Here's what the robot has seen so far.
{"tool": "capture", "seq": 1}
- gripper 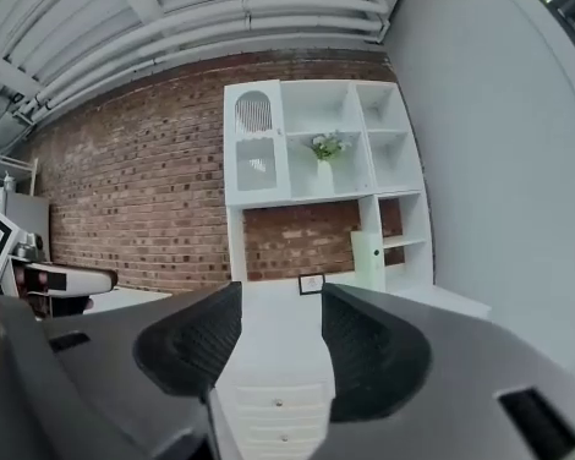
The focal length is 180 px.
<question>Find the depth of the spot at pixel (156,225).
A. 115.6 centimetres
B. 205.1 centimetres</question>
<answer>A.</answer>
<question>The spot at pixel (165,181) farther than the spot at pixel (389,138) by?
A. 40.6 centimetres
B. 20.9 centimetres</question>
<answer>B.</answer>
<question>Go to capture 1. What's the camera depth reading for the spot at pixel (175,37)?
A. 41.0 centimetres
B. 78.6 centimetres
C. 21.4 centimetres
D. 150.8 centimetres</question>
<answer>B.</answer>
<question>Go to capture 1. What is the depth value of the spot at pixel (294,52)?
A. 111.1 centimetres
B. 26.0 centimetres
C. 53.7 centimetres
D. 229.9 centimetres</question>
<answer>A.</answer>
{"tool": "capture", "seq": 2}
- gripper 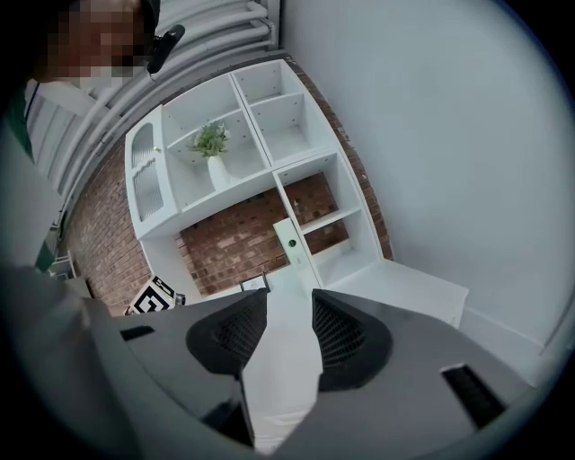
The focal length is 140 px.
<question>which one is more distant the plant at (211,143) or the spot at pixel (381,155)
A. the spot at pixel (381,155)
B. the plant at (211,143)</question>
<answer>A.</answer>
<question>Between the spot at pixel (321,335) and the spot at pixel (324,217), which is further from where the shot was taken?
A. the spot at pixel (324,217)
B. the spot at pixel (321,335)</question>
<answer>A.</answer>
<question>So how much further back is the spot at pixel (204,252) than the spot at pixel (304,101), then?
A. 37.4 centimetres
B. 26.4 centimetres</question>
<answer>B.</answer>
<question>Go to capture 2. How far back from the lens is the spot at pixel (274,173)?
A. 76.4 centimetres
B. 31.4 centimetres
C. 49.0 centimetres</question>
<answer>C.</answer>
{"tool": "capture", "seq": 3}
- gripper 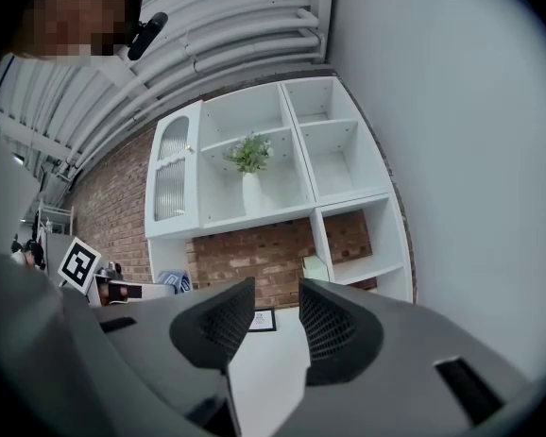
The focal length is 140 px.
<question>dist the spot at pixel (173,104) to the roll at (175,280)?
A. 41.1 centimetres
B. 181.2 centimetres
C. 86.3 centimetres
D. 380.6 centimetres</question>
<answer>B.</answer>
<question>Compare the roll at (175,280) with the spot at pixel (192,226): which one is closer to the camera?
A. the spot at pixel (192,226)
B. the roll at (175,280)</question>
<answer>B.</answer>
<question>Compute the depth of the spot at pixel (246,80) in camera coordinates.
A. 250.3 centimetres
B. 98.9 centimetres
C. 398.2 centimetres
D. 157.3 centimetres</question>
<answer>B.</answer>
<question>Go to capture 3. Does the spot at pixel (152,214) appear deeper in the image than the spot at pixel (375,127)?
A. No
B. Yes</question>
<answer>A.</answer>
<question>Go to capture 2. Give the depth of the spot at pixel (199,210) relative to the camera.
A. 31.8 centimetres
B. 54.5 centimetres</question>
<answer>B.</answer>
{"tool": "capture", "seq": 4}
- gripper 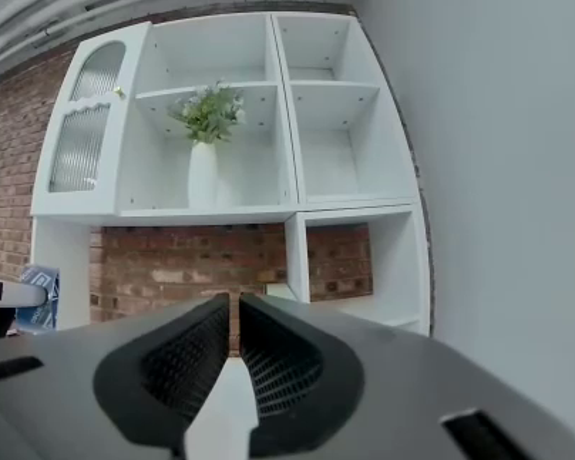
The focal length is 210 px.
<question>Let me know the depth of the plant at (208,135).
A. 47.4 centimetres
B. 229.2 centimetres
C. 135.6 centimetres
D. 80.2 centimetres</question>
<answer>A.</answer>
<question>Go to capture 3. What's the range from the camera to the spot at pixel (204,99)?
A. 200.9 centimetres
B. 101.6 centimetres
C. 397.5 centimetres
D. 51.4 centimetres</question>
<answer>B.</answer>
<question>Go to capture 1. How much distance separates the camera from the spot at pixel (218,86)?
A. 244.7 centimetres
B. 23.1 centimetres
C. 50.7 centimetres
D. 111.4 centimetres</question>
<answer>D.</answer>
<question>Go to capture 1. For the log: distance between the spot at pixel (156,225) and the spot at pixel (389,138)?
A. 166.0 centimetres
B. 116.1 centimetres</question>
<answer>A.</answer>
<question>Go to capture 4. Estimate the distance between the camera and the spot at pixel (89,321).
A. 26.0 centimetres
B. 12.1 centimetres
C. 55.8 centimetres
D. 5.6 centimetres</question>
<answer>C.</answer>
